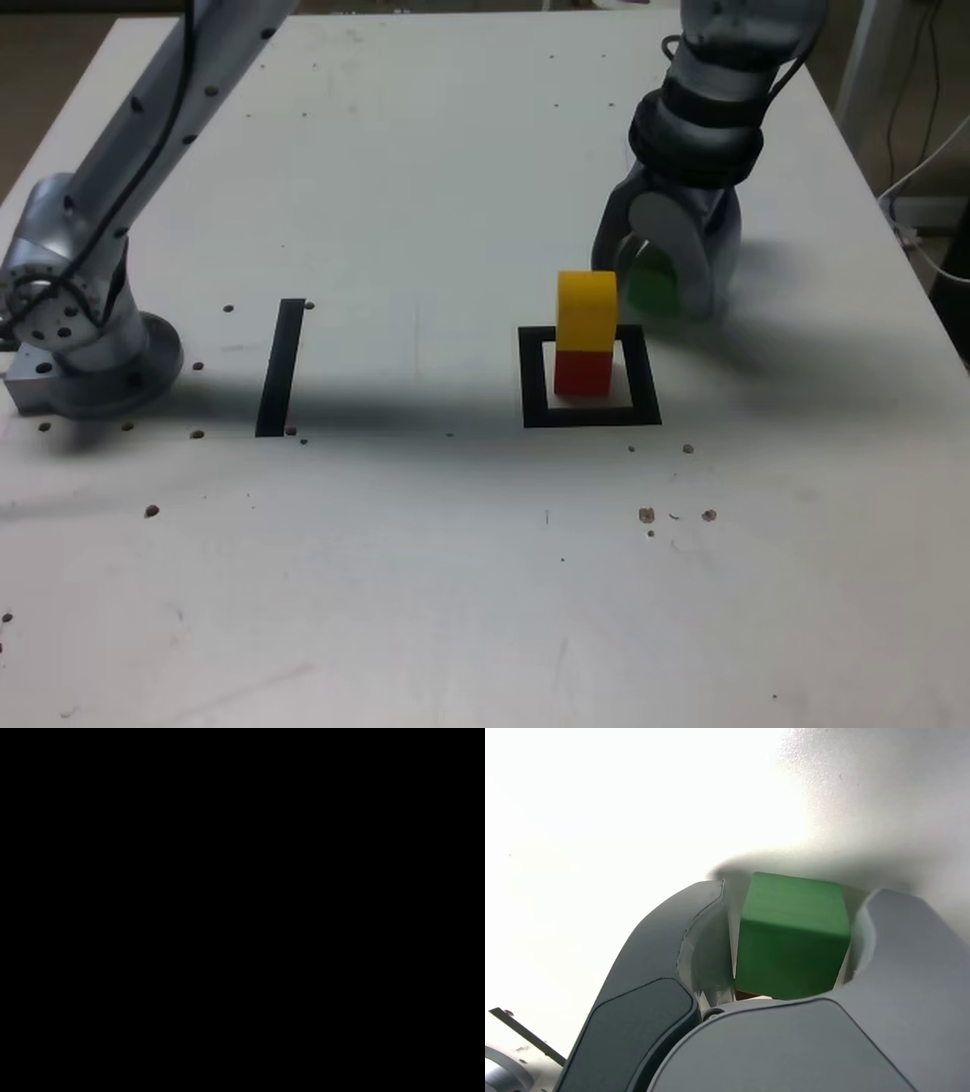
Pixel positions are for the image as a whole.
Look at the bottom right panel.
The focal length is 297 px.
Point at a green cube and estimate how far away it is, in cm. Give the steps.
Location: (792, 935)
Edges: (739, 931), (848, 947)
Size in the image = √((848 − 739)² + (947 − 931)²) = 110 px
Actual size ≈ 3.8 cm
Distance from the camera = focal length × actual size / size in the image = 297 × 3.8 / 110 = 10.3 cm
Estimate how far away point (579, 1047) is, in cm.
6.3
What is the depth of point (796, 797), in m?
0.118
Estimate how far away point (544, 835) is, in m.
0.155
